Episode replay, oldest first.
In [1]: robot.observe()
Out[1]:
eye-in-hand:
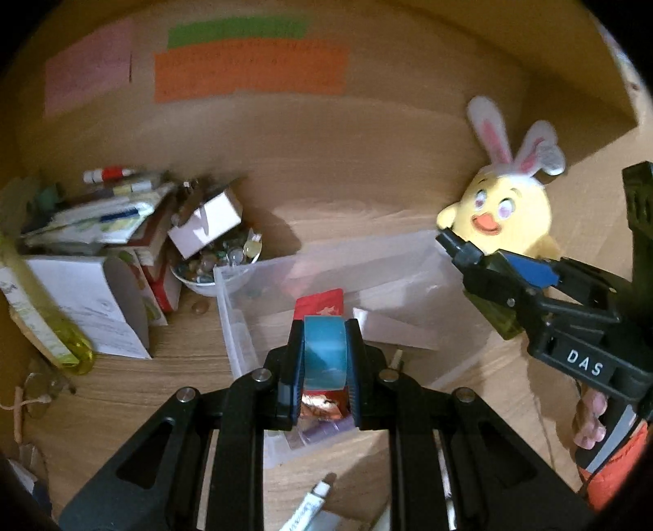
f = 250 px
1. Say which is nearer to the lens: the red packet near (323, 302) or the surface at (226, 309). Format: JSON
{"estimate": "surface at (226, 309)"}
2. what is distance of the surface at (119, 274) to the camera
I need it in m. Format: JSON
{"estimate_m": 0.154}
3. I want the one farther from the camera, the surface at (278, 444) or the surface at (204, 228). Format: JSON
{"estimate": "surface at (204, 228)"}
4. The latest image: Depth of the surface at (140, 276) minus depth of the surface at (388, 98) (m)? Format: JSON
{"estimate_m": -0.052}
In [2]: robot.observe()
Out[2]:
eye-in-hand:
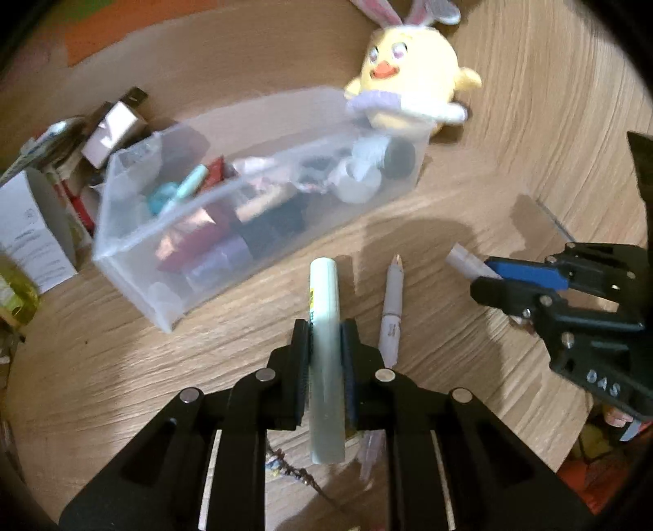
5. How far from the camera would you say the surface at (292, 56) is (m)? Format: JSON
{"estimate_m": 0.262}
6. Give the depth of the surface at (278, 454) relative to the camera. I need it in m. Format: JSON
{"estimate_m": 0.098}
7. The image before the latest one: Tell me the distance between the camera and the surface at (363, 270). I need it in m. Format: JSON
{"estimate_m": 0.284}
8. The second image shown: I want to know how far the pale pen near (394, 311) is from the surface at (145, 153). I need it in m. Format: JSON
{"estimate_m": 0.253}
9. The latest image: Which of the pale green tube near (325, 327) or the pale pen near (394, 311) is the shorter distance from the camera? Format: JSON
{"estimate": "pale green tube"}
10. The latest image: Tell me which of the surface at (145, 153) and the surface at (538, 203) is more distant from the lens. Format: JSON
{"estimate": "surface at (538, 203)"}
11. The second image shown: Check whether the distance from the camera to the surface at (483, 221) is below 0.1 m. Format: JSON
{"estimate": false}
